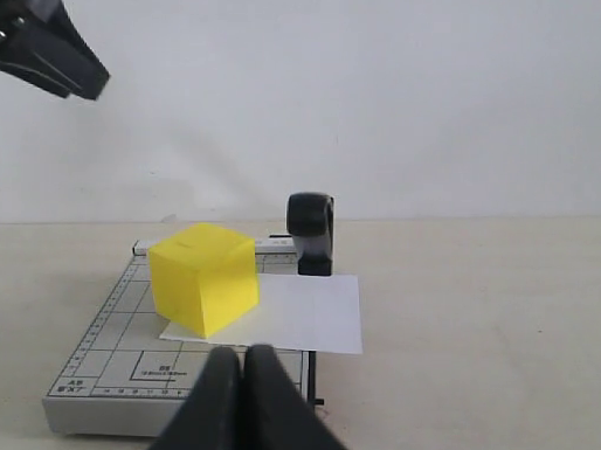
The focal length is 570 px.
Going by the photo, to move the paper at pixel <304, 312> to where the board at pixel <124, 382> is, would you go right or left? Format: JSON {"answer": "left"}
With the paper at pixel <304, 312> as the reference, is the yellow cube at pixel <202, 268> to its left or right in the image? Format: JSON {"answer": "left"}
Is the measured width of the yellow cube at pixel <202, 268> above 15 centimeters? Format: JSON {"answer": false}
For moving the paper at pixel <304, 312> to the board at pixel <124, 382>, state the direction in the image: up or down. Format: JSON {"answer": "down"}
